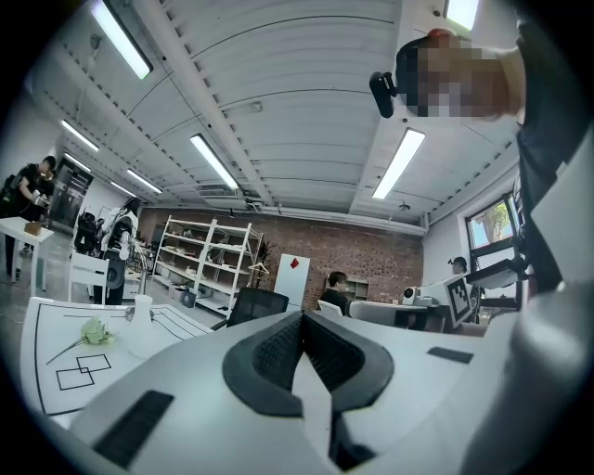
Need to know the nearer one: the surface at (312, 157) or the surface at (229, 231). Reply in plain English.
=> Closer: the surface at (312, 157)
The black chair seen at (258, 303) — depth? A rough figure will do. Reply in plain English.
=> Roughly 120 centimetres.
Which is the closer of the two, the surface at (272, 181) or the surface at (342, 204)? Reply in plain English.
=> The surface at (272, 181) is nearer.
